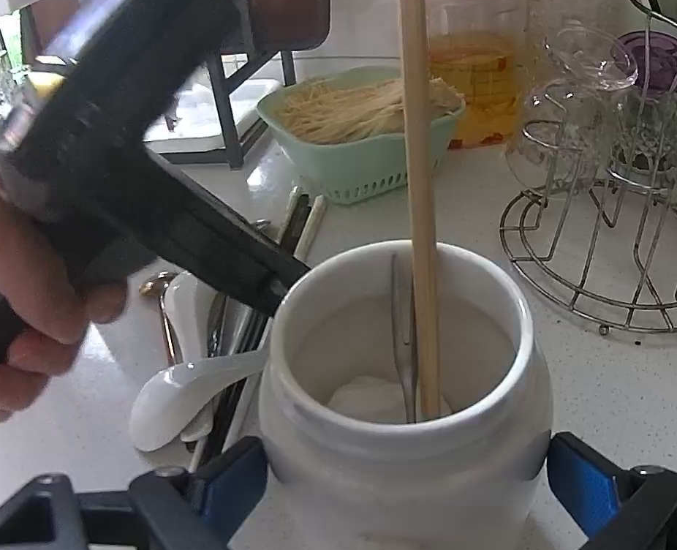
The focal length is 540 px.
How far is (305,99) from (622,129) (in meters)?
0.254

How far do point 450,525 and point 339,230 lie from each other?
11.40 inches

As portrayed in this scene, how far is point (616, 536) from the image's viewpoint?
64 mm

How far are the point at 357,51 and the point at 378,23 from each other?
0.042 metres

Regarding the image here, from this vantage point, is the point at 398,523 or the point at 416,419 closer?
the point at 398,523

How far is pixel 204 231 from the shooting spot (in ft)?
0.533

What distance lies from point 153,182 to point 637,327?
0.260m

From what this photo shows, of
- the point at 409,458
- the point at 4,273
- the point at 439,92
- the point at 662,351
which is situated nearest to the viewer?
the point at 409,458

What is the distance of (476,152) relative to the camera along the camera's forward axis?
0.452 metres

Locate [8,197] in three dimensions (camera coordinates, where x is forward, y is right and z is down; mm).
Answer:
(137, -98, -24)

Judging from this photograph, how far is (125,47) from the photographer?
0.405ft

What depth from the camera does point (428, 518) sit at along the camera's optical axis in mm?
109

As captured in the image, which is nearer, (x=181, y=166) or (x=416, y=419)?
(x=416, y=419)

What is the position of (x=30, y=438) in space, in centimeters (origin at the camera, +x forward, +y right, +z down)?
(26.8, -18.3, 9.0)

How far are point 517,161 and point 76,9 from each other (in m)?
0.492

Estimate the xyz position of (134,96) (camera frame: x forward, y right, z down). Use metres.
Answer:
(0.131, -0.055, -0.047)

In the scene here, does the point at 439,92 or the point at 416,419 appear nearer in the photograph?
the point at 416,419

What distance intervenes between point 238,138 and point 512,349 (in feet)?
1.254

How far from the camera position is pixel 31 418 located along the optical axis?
28.1 centimetres

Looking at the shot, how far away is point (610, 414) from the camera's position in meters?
0.239

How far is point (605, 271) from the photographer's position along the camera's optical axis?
317mm

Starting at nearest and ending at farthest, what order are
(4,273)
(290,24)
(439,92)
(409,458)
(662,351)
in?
(409,458), (4,273), (662,351), (439,92), (290,24)

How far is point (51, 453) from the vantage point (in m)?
0.258
